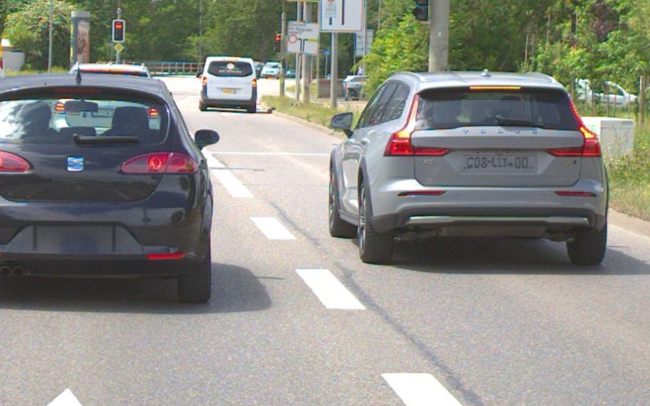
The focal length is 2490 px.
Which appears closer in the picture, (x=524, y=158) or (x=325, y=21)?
(x=524, y=158)

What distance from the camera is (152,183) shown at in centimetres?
1491

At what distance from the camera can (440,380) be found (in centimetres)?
1221

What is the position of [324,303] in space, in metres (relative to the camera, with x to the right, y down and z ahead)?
(-0.01, 0.65, 16.26)

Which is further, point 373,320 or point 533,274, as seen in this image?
point 533,274

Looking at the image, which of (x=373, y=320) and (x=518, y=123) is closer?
(x=373, y=320)

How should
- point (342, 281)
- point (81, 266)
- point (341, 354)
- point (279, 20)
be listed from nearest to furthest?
point (341, 354), point (81, 266), point (342, 281), point (279, 20)

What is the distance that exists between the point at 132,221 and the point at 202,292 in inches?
32.3

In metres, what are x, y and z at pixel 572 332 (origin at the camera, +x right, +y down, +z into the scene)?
(1.45, 0.75, 14.74)

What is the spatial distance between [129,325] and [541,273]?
4.76 m

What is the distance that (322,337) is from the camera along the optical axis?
14.1m

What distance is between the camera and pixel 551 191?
59.6ft

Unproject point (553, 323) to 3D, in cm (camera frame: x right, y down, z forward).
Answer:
(138, 72, 1519)

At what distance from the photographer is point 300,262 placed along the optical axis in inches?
765

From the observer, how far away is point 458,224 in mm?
18135

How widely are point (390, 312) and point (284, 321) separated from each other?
0.95 metres

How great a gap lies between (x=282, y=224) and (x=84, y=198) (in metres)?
9.25

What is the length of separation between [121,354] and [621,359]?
2647 millimetres

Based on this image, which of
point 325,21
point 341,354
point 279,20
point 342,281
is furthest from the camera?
point 325,21

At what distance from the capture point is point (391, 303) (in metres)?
16.3

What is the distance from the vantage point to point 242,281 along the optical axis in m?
17.8

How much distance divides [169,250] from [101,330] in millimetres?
796

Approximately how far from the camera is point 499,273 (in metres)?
18.7
